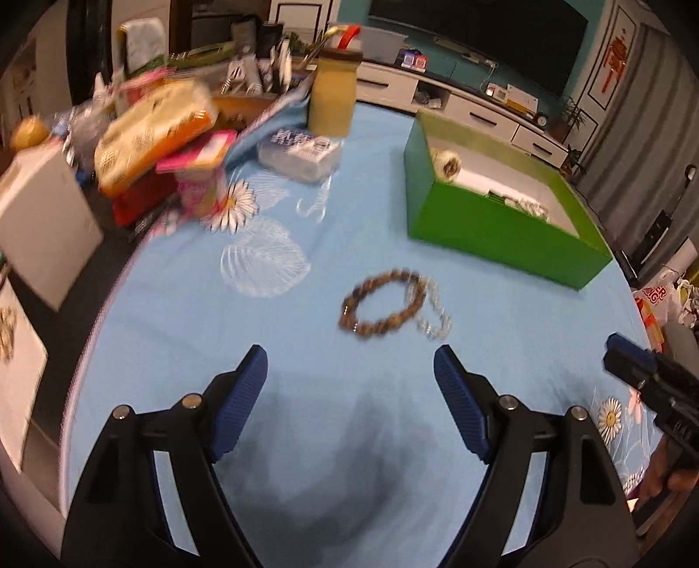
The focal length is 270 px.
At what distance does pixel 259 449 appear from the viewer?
129 mm

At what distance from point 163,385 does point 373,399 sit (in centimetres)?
14.2

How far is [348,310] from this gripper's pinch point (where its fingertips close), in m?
0.064

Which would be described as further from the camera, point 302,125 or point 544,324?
point 302,125

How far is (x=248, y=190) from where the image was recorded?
257 millimetres

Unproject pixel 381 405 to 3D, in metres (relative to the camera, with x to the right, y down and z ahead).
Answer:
(0.021, 0.084, 0.161)

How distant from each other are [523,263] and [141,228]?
1.324 ft

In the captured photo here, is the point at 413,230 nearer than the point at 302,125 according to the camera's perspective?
Yes

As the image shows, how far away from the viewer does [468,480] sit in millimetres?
132

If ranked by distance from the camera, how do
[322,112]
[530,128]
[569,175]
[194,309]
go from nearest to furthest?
[194,309] → [322,112] → [530,128] → [569,175]

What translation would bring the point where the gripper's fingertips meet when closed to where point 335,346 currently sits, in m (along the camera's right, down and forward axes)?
(-0.009, 0.013, 0.050)

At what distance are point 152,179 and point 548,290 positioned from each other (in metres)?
0.469

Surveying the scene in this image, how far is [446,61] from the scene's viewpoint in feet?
4.669

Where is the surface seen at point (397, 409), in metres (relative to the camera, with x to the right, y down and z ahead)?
(0.032, 0.087, 0.160)

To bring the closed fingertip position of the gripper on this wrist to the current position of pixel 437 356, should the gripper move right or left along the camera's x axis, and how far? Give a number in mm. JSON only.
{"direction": "right", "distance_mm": 40}

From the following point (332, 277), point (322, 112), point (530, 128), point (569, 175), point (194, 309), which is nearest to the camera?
point (194, 309)

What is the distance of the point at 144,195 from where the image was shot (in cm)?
21.6

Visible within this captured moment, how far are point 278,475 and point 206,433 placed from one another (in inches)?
3.70

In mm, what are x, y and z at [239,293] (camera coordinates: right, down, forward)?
(-82, 13, 189)

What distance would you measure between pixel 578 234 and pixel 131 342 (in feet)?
1.739

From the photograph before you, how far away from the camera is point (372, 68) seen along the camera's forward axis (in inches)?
51.68

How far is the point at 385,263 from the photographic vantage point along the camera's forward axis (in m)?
0.233

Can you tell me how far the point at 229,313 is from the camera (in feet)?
0.585

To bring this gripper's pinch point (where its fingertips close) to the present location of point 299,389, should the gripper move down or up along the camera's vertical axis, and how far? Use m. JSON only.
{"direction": "down", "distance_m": 0.037}

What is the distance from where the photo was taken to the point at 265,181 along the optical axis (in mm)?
271

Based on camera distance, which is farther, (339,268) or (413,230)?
(413,230)

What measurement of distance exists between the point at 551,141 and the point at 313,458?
8.017 ft
